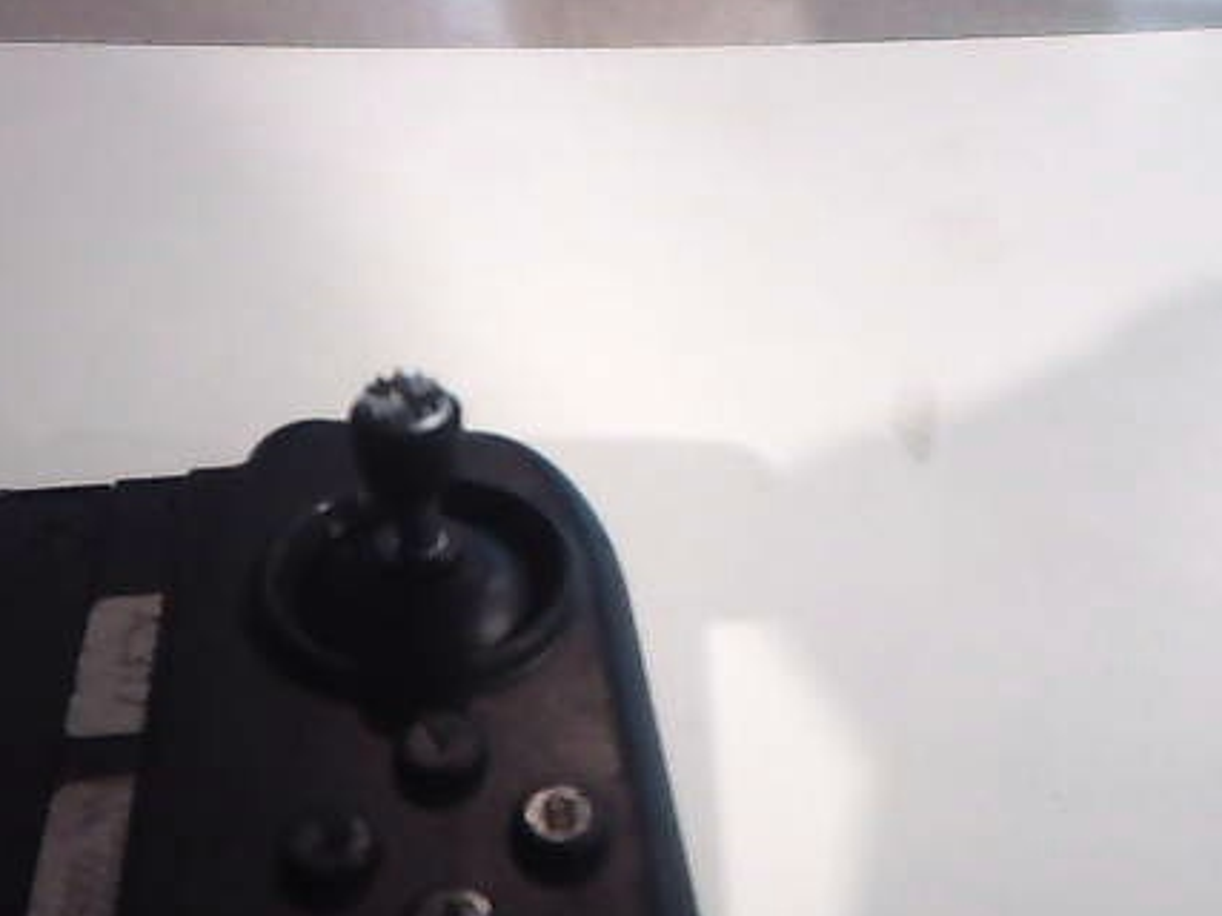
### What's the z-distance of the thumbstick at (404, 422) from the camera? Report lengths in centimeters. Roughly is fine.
Roughly 11 cm

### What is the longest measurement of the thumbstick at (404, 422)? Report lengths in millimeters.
Roughly 17 mm

